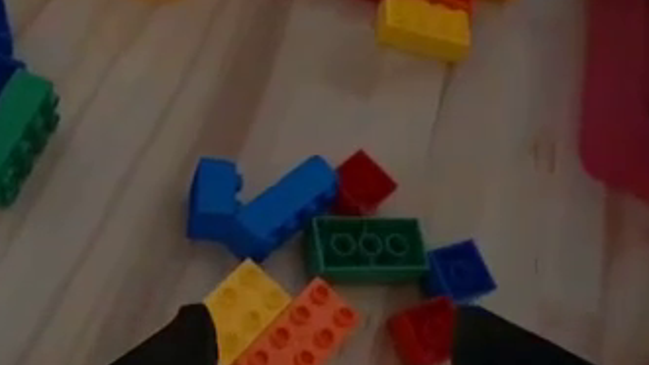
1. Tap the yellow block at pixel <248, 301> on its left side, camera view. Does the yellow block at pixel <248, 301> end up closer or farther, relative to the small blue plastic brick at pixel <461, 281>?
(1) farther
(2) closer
2
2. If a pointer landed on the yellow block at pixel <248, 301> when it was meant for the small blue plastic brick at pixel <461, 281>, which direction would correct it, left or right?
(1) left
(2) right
2
